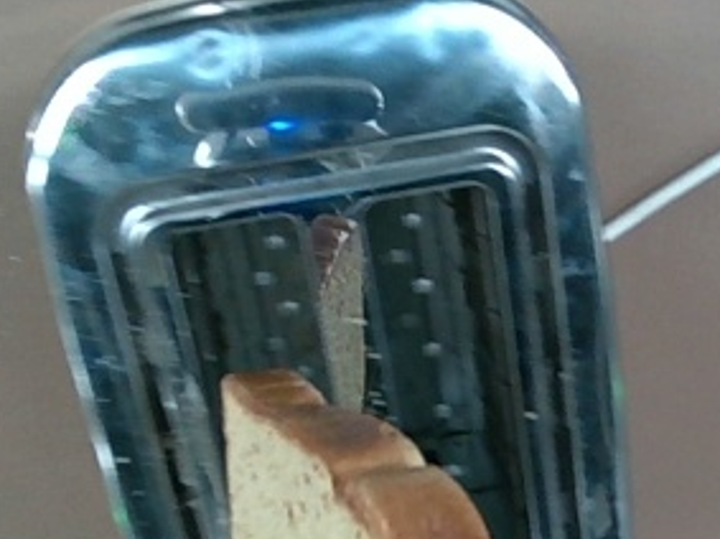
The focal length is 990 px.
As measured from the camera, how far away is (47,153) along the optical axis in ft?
0.87

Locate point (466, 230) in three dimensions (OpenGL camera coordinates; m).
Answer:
(0.031, 0.011, -0.285)

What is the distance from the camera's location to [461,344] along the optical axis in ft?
0.96

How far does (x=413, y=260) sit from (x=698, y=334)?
0.817 ft

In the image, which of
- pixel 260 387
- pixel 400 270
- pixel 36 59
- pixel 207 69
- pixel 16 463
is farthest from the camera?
pixel 16 463

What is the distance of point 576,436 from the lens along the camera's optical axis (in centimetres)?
29.1

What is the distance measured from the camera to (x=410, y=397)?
0.29 meters

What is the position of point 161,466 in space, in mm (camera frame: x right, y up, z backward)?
(-56, -57, -287)

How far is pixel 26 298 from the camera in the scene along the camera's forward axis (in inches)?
17.77

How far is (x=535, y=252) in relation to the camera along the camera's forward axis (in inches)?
10.99

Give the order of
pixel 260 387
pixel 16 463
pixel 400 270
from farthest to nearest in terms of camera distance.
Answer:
1. pixel 16 463
2. pixel 400 270
3. pixel 260 387

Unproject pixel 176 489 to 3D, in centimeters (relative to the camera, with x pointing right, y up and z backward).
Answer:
(-5.2, -6.4, -28.8)

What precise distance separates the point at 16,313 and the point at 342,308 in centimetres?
22.3

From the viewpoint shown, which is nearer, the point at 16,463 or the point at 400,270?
the point at 400,270

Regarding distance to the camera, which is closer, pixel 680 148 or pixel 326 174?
pixel 326 174

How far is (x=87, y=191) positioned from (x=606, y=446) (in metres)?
0.16

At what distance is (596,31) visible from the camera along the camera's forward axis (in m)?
0.44

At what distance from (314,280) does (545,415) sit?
0.262ft

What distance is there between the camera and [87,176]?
0.877ft

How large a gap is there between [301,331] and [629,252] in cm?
23.3

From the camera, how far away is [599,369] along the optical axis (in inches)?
11.35

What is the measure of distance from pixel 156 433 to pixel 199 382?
19mm

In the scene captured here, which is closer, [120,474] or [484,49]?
[484,49]
